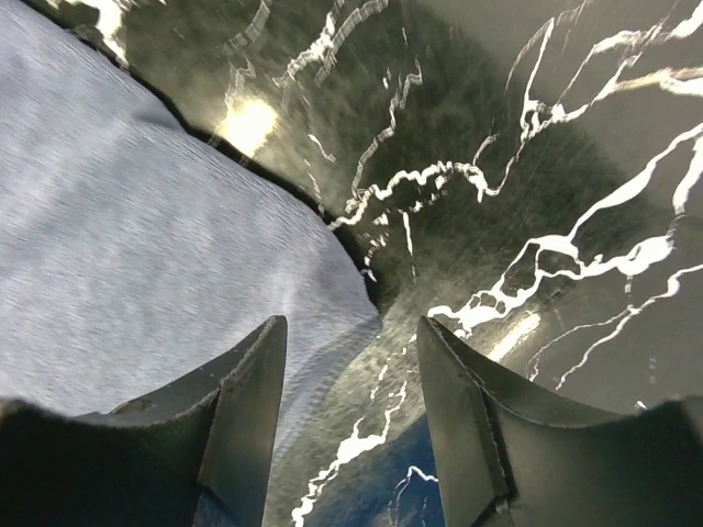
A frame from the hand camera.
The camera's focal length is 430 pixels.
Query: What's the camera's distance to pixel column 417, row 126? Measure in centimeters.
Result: 17.6 centimeters
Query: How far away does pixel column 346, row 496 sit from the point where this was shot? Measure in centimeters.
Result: 23.7 centimeters
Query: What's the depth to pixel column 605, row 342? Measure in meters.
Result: 0.188 meters
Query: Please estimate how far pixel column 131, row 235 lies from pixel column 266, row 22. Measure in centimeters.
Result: 11.9 centimeters
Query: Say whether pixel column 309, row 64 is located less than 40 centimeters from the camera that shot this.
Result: yes
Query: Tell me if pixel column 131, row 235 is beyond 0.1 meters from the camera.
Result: yes
